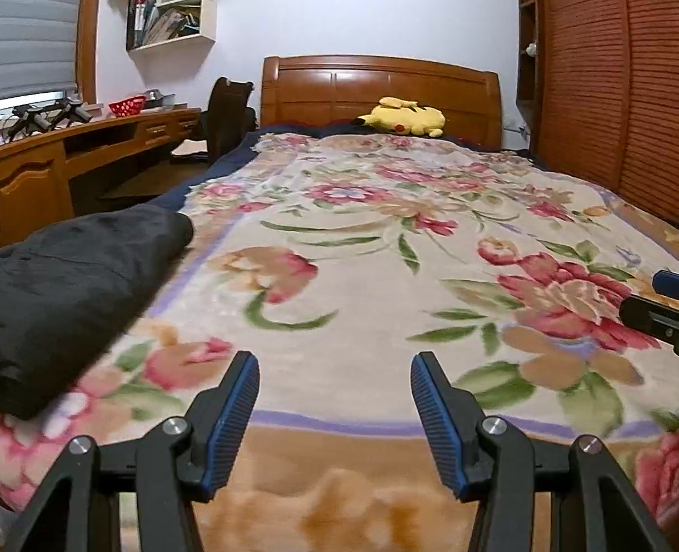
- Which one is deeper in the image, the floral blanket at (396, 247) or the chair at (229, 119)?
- The chair
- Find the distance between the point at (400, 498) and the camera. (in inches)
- 6.5 inches
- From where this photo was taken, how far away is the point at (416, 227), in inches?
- 24.2 inches
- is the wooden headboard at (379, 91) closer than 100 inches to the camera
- Yes
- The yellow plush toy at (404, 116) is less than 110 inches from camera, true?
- Yes
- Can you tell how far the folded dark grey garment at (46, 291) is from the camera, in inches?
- 8.9 inches
